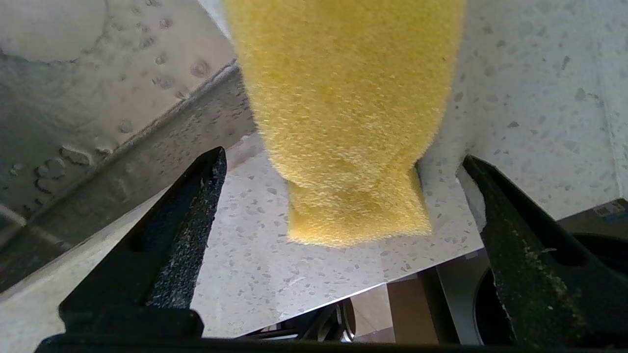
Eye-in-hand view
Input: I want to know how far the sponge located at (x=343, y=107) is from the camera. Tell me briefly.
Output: Close to 104 mm.
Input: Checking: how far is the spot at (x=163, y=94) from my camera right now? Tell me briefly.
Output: The spot at (x=163, y=94) sits about 310 mm away.
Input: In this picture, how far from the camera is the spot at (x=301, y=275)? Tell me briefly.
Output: It's 167 mm away.
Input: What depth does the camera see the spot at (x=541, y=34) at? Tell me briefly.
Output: I'd say 99 mm.
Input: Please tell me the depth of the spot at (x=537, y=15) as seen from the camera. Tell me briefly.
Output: Looks like 96 mm.
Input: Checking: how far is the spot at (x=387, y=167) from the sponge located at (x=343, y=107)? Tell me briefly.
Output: ~28 mm
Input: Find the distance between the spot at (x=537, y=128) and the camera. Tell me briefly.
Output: Somewhere near 116 mm.
